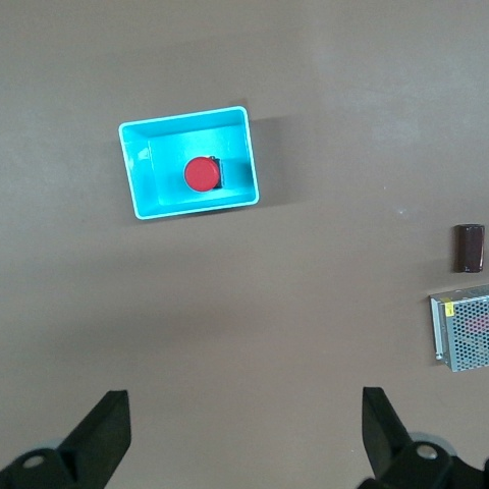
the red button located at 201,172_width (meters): 0.04
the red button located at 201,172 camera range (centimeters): 44
